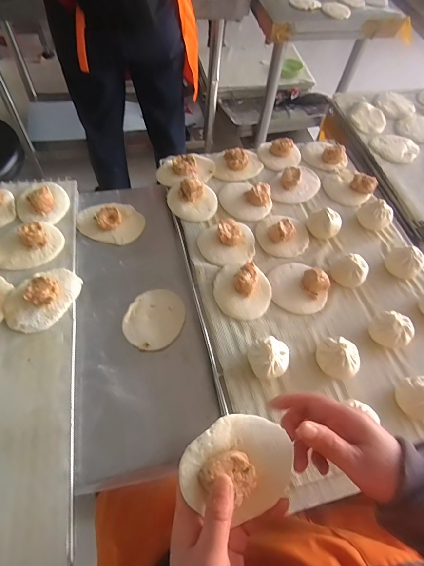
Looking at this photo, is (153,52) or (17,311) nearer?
(17,311)

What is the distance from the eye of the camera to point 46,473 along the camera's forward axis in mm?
411

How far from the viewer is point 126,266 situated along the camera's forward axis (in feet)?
1.93

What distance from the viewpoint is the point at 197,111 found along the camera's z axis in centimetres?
175.1

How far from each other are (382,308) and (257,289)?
7.99 inches

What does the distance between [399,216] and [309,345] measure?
380 millimetres

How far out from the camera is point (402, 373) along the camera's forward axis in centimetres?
48.6

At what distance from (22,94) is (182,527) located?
6.639 feet

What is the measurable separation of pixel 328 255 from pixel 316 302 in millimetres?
103

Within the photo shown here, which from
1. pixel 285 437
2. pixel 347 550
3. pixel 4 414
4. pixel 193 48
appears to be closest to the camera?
pixel 285 437

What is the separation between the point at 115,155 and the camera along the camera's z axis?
4.115ft

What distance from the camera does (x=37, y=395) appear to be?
0.45m

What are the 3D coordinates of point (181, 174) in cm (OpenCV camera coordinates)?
(-5.7, -20.1, 63.2)

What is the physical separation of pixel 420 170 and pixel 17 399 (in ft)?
2.75

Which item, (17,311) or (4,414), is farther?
(17,311)

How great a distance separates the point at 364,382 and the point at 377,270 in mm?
201

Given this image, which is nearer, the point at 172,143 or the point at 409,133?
the point at 409,133

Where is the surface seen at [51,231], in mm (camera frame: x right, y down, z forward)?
(-267, -87, 567)

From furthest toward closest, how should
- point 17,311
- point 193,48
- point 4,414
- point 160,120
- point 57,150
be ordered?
1. point 57,150
2. point 160,120
3. point 193,48
4. point 17,311
5. point 4,414

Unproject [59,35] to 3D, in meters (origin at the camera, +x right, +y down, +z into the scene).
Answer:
(-0.421, -0.680, 0.936)

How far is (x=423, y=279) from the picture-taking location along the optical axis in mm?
574

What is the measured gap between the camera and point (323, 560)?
0.36m

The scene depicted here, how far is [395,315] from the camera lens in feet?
1.60
